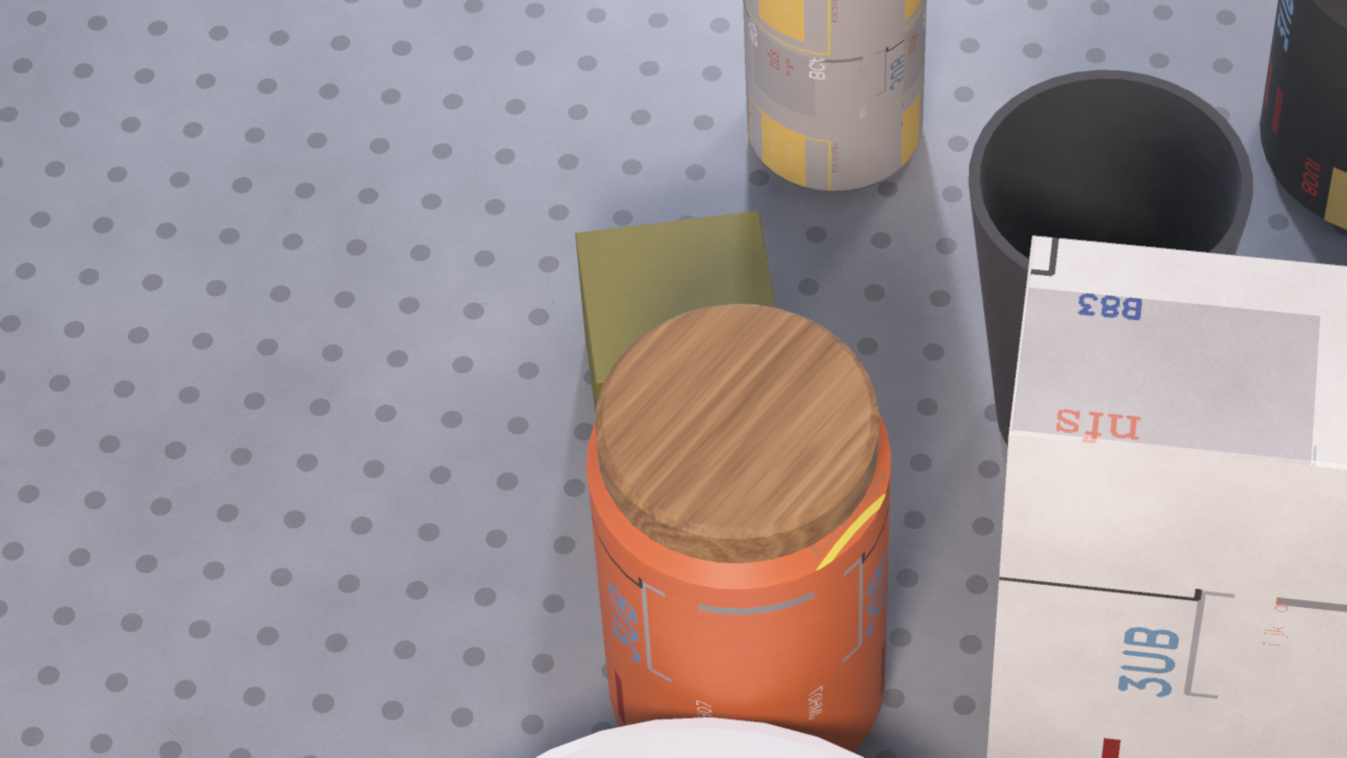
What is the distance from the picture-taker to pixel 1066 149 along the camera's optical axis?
1.019 m

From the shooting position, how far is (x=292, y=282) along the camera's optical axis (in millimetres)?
1106

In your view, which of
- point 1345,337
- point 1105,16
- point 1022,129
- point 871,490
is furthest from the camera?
point 1105,16

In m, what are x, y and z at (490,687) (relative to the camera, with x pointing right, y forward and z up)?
(-0.050, 1.024, -0.085)

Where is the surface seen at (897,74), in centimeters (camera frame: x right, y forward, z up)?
(6.4, 107.8, 8.8)

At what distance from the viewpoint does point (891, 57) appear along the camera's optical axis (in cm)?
106.9

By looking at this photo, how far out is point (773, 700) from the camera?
955 mm

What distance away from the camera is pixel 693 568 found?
2.985 feet

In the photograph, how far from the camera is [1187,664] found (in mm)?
898

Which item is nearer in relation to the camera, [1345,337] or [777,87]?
[1345,337]

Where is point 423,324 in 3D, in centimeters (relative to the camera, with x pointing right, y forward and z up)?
(-7.3, 109.5, 1.6)

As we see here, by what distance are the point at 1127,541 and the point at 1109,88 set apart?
18.5 cm

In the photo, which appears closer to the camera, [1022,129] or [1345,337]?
[1345,337]

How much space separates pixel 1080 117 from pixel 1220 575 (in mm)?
188

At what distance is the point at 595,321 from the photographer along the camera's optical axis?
102.9 cm

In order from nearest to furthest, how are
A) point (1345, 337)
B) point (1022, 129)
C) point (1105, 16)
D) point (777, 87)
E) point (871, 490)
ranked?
point (1345, 337) → point (871, 490) → point (1022, 129) → point (777, 87) → point (1105, 16)

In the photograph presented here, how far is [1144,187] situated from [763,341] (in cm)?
15.3

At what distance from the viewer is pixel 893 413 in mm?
1071

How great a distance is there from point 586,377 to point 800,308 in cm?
6.6

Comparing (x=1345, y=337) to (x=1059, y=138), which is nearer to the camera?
(x=1345, y=337)

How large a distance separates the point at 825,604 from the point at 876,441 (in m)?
0.046

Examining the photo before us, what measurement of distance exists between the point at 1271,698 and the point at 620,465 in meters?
0.168

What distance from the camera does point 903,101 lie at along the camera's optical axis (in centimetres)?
109.1
